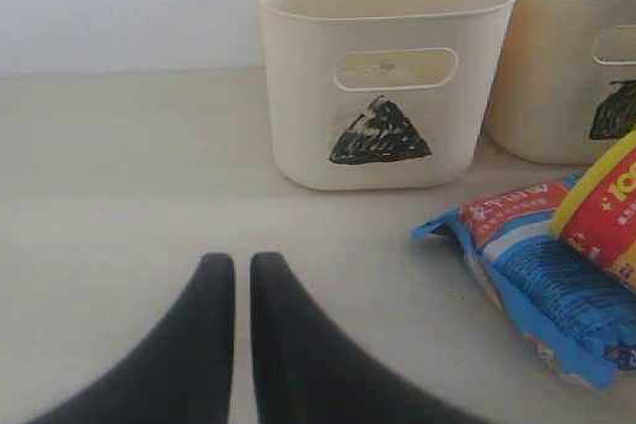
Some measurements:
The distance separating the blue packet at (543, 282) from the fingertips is 24.5 cm.
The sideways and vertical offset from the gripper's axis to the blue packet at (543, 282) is 15.0 cm right and 9.7 cm down.
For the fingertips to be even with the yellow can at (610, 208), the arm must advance 15.8 cm.
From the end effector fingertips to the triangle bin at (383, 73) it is 40.0 cm.
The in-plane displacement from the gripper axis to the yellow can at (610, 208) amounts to 16.9 cm right and 5.2 cm down.
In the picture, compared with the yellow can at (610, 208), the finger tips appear lower.
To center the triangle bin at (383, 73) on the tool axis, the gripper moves 11.0 cm right and 3.8 cm down.
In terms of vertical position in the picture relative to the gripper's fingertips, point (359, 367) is further down.
